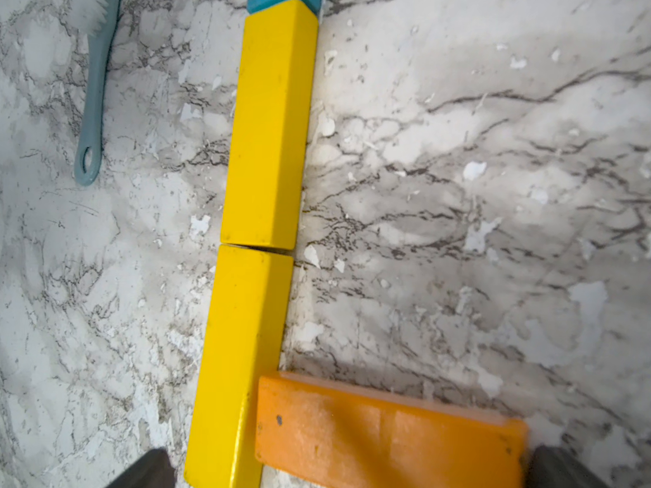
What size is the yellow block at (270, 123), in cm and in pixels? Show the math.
Actual size ≈ 9.0 cm
Edges: (257, 245), (285, 1)
Apparent size = √((285 − 257)² + (245 − 1)²) = 246 px
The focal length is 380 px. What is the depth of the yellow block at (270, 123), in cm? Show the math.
Distance from the camera = focal length × actual size ÷ apparent size = 380 × 9.0 ÷ 246 = 13.9 cm
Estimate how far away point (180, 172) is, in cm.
20.0
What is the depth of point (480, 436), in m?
0.096
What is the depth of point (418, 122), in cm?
12.9
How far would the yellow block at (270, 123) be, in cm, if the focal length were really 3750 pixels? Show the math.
Distance from the camera = focal length × actual size ÷ apparent size = 3750 × 9.0 ÷ 246 = 137.2 cm
